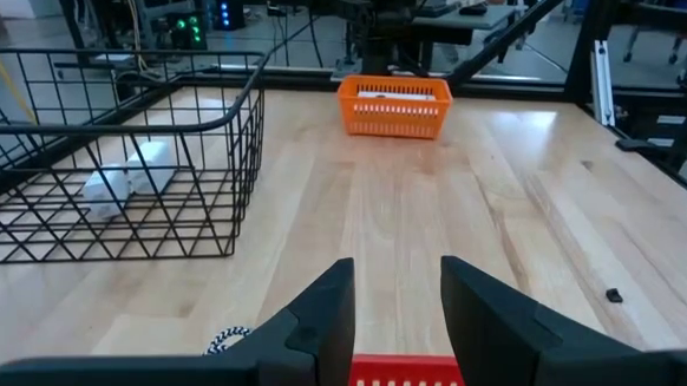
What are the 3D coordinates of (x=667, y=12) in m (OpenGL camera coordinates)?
(0.536, 0.299, -0.611)

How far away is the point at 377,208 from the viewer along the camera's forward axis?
0.380 m

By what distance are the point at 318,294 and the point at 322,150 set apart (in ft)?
1.391

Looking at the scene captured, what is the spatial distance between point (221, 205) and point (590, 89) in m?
0.653

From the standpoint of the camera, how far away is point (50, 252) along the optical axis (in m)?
0.326

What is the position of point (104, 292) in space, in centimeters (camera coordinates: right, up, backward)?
(-17.7, -7.4, -28.7)

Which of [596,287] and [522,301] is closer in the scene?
[522,301]

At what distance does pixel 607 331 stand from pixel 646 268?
9.3 centimetres

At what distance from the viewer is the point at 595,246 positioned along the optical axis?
1.065 ft

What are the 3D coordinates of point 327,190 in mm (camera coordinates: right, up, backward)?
(-16, 2, -411)

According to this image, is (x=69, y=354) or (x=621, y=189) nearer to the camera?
(x=69, y=354)

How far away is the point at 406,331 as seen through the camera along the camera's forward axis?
25.3 centimetres

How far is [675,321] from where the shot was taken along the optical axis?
0.254 metres

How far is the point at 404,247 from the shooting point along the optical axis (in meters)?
0.328

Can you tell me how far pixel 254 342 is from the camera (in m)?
0.061

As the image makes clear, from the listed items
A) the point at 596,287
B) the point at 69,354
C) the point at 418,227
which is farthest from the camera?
the point at 418,227

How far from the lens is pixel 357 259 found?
0.315 m

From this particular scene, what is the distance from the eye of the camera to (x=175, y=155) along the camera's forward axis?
1.577 ft

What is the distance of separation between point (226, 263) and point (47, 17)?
472.1 centimetres

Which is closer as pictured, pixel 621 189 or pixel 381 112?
pixel 621 189

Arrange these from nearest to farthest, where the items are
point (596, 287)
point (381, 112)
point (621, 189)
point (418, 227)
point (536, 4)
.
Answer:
point (596, 287), point (418, 227), point (621, 189), point (381, 112), point (536, 4)

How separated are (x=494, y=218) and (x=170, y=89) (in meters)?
0.610

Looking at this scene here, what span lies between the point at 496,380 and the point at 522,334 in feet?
0.049
